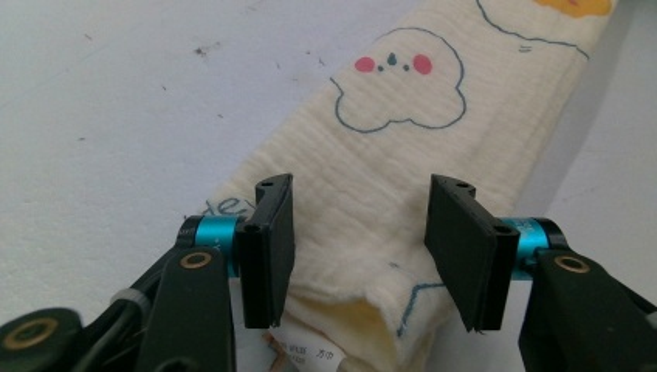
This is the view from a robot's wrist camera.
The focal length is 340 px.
Give me the range from the camera to the point at (561, 287). Answer in centimeters. Round it. Digits only. 6
I need to know if the point at (620, 42) is closer than 35 cm to the camera. yes
Quick one: depth of the point at (293, 309)? Answer in centimeters. Round it. Digits only. 9
quick q: the point at (59, 55) under 10 cm from the cam? no
How far away does the point at (104, 192) sit from the point where this was shot? Answer in centimeters. Round it. Digits only. 12
What depth does the camera see the point at (518, 81) at? Answer in centimeters. Round it. Digits only. 13
How far is the point at (516, 110) from me, looking through this camera? Answer in centimeters. Round it. Digits only. 12
